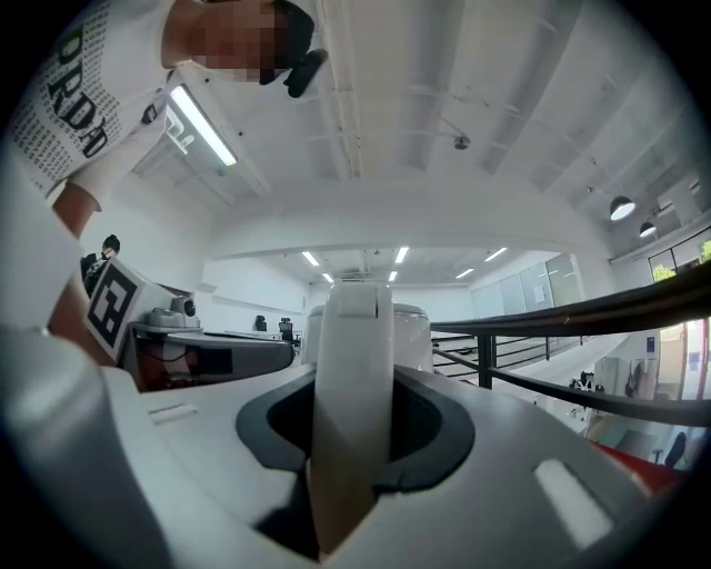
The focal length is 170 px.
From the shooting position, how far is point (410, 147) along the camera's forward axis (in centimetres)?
207.6

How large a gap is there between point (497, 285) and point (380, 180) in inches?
211.74

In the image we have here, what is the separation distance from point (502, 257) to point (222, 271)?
7.870 metres

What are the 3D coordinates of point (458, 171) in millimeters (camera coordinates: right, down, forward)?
(1787, -1979, 2399)

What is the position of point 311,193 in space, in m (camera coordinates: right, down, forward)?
(-0.800, -1.487, 2.564)

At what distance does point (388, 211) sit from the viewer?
2386 millimetres

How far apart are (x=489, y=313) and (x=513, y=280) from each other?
1563mm

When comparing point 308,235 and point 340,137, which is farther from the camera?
point 308,235

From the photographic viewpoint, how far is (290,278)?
5912mm

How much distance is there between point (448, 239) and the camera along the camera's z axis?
89.89 inches

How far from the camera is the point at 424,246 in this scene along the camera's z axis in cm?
244.7

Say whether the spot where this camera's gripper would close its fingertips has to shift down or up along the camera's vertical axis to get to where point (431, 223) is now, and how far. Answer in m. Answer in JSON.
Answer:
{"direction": "up", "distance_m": 0.917}

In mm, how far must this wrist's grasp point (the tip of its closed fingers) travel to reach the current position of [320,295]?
6729

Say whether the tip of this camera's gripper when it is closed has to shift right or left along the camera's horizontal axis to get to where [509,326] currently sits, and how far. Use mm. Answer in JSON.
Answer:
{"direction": "right", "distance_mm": 507}

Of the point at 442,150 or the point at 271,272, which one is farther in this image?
the point at 271,272

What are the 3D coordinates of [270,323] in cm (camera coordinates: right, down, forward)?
(-278.4, 133.6, 478.7)

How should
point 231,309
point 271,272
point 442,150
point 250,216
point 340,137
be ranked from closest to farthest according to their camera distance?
point 340,137
point 442,150
point 250,216
point 231,309
point 271,272

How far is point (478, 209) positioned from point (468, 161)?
90.4cm

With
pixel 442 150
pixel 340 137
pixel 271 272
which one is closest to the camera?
pixel 340 137

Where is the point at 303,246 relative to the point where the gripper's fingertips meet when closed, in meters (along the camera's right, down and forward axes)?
(-0.815, -0.584, 2.275)

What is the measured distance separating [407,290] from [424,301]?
2.616ft

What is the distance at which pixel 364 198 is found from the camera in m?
2.458

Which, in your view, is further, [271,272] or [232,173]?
[271,272]

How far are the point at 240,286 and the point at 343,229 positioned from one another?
295.2 centimetres

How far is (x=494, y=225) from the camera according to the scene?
7.192 feet

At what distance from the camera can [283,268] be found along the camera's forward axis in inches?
213.47

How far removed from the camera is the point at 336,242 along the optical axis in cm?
235.4
